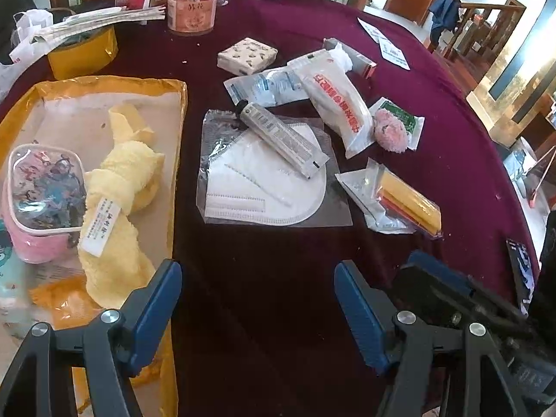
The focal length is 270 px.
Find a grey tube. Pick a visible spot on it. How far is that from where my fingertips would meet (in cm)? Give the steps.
Where the fingertips would meet: at (257, 261), depth ≈ 13.1 cm
Grey tube: at (284, 141), depth ≈ 24.6 cm
Ahead = object depth − fingertip depth = 24.6 − 13.1 = 11.5 cm
Right of the fingertips ≈ 2.5 cm
Down from the fingertips ≈ -8.3 cm
Distance = √(ahead² + right² + down²) = √(11.5² + 2.5² + (-8.3)²) = 14.4 cm
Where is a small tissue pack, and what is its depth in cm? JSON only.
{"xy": [247, 57], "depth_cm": 31.2}
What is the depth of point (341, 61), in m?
0.330
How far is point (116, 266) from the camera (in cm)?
13.1
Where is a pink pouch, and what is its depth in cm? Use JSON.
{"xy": [42, 197], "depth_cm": 13.7}
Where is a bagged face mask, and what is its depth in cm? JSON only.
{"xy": [262, 188], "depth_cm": 22.9}
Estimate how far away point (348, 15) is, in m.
0.573
